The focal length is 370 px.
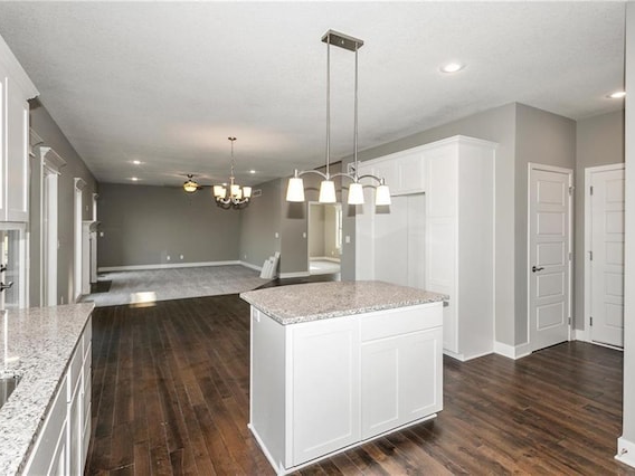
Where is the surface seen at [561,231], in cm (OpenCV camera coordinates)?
(295, -7, 435)

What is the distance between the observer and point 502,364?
375 cm

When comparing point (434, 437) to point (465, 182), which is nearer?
point (434, 437)

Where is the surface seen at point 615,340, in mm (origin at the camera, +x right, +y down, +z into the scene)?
(3459, 1187, 4164)

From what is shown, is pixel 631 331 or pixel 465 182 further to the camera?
pixel 465 182

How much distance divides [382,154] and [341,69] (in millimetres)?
2823

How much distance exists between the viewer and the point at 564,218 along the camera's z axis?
438 centimetres

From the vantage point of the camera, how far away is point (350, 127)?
490 cm

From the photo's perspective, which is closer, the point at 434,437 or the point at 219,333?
the point at 434,437

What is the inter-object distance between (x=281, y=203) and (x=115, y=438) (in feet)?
24.9

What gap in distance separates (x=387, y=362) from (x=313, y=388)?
55cm

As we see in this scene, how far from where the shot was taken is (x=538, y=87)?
347cm

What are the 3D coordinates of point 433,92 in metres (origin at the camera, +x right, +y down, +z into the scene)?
(1.16, -1.46, 3.63)

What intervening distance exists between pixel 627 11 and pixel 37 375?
349 cm

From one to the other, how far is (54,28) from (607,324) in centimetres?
599

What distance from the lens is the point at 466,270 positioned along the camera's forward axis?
3.89 metres

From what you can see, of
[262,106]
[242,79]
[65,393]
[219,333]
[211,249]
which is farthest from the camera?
[211,249]

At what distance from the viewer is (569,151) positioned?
4427mm

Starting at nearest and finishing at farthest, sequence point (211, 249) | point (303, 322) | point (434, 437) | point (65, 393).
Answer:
point (65, 393)
point (303, 322)
point (434, 437)
point (211, 249)

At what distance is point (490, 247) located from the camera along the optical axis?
13.4ft

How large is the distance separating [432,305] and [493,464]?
100 cm

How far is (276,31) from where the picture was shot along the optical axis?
253 centimetres

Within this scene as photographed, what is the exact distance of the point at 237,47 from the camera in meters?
2.74
